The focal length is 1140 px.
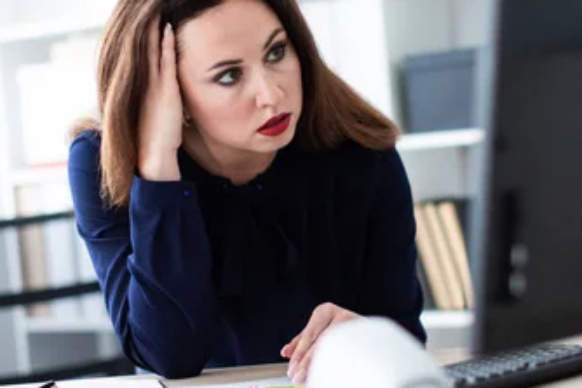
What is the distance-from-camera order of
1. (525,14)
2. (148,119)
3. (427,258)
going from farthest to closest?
(427,258)
(148,119)
(525,14)

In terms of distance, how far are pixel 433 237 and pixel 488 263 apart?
172 centimetres

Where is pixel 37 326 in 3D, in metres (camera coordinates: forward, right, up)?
(3.12, -0.68, -0.36)

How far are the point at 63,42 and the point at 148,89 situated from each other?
1727 mm

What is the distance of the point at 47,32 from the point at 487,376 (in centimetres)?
229

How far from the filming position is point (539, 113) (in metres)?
0.77

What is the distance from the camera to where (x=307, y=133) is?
1.69 meters

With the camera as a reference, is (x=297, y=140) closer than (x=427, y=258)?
Yes

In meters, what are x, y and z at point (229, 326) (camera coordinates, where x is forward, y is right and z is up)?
(1.61, -0.09, -0.19)

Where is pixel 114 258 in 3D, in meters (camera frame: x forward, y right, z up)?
(1.55, -0.24, -0.09)

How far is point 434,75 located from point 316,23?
1.07ft

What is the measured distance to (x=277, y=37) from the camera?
1.55 metres

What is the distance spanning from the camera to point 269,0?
1.60 metres

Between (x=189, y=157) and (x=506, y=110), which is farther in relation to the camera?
(x=189, y=157)

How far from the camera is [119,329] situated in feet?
5.05

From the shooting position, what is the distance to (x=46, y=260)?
2955 mm

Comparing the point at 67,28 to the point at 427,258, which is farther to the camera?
the point at 67,28

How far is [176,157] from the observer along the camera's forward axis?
159cm

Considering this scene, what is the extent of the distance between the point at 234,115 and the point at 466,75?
3.43ft

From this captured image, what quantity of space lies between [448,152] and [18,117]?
127 centimetres

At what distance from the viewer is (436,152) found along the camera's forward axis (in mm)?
2621

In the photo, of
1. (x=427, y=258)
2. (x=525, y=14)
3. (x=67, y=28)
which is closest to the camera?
(x=525, y=14)

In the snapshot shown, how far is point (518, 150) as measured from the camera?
30.0 inches
